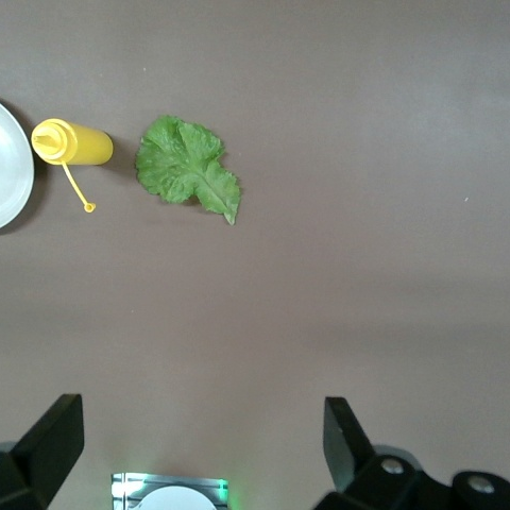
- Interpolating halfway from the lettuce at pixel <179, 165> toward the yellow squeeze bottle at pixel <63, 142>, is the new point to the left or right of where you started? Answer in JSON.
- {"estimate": "left"}
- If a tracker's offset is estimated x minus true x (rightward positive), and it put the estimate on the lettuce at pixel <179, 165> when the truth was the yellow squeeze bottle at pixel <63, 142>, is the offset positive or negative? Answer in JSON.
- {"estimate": "positive"}
